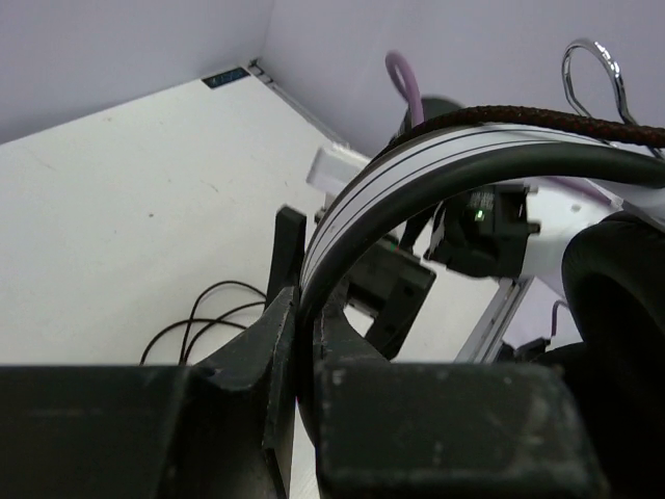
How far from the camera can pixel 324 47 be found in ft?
2.652

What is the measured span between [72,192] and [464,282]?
653mm

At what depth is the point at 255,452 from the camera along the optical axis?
2.38 inches

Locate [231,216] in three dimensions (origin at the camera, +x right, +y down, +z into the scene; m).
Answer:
(-0.148, -0.058, 0.647)

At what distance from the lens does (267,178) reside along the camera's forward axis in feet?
2.352

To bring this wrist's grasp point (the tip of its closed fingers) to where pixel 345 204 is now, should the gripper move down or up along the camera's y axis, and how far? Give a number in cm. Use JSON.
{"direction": "up", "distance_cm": 3.1}

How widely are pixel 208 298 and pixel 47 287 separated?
0.194m

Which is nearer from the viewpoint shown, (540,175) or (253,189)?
(540,175)

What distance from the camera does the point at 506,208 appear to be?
336 mm

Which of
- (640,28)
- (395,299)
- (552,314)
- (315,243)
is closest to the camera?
(315,243)

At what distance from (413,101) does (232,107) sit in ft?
1.905

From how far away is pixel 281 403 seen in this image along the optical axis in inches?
3.37

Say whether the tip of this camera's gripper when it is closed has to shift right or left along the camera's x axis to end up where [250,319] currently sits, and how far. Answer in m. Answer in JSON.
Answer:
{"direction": "left", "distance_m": 0.097}

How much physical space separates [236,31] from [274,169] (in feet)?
0.999

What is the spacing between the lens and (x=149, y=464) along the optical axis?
32mm

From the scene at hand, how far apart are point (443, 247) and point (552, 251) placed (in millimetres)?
86

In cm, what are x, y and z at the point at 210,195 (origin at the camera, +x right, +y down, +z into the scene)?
(-18.3, -9.2, 65.5)

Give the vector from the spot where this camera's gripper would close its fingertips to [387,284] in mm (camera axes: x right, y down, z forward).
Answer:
(49, 5, 135)

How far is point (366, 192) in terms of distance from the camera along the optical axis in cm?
11.3

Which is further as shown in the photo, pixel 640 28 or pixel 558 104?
pixel 558 104

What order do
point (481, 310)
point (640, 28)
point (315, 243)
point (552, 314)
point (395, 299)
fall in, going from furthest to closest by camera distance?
point (552, 314) → point (481, 310) → point (640, 28) → point (395, 299) → point (315, 243)

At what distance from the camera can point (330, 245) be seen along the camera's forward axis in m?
0.111

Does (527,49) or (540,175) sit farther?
(527,49)

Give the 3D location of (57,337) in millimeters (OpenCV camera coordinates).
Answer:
(-313, 98, 474)

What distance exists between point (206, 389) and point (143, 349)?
1.690 ft

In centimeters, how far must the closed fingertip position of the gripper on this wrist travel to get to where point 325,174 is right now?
11.3

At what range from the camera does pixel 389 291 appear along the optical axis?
11.19 inches
